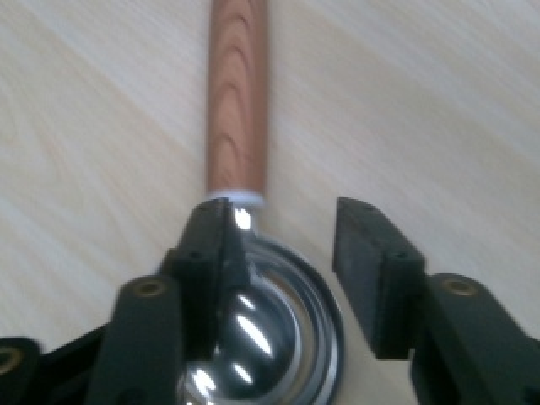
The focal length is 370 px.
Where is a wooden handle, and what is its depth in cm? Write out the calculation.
Location: (238, 37)
Edge pixels: (208, 98), (265, 98)
Apparent span = 265 - 208 = 57 px
Real span ~ 2.3 cm
Distance from the camera = focal length * real span / apparent span = 370 * 2.3 / 57 = 14.9 cm
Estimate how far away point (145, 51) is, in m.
0.17
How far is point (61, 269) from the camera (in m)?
0.15
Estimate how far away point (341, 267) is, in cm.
9.8
